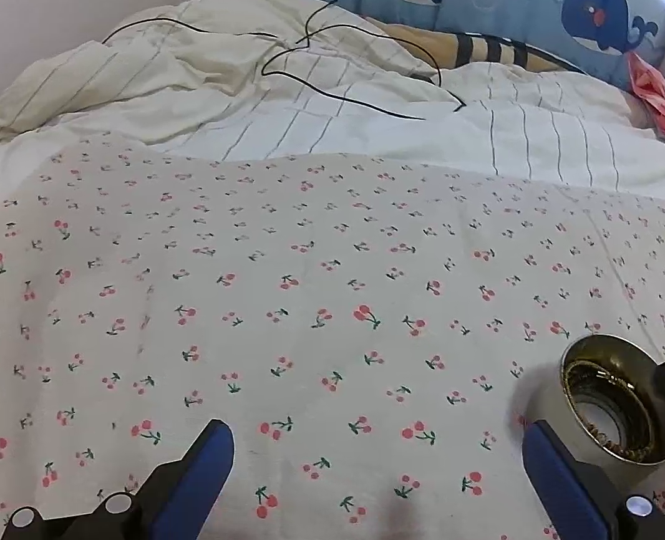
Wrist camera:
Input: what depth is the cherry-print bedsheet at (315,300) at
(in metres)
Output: 0.262
